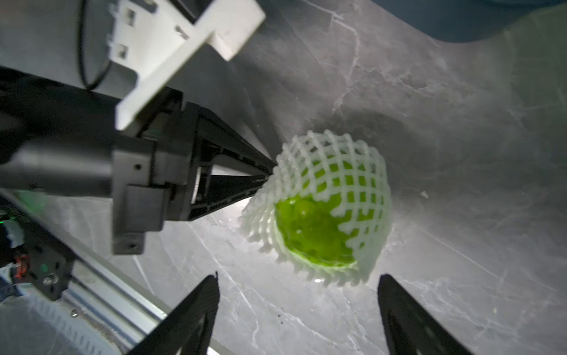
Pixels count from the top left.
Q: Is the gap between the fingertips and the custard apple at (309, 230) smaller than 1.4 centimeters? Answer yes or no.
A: no
